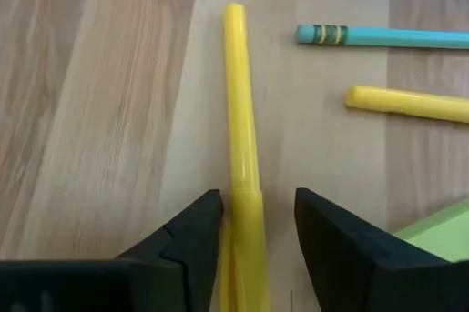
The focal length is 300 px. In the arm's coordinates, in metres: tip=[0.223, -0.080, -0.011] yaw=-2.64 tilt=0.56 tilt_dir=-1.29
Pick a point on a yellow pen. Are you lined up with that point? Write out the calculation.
Yellow pen: pixel (239, 121)
Spot straight below the gripper: (255, 202)
Error right in the image ≈ -0.005 m
Error up in the image ≈ 0.030 m
Image right, in the arm's axes = (cos(yaw), sin(yaw)) = (cos(-2.64), sin(-2.64)) = (-0.877, -0.481)
Image up, in the arm's axes = (-sin(yaw), cos(yaw)) = (0.481, -0.877)
Move = error right × image right + error up × image up = -0.005 × (-0.877, -0.481) + 0.030 × (0.481, -0.877) = (0.019, -0.024) m
Goal = tip + move = (0.223, -0.080) + (0.019, -0.024) = (0.242, -0.104) m
Distance to move = √(0.019² + (-0.024)²) = 0.031 m
Lined up (within 0.02 m)? 0.031 ≥ 0.02, so no
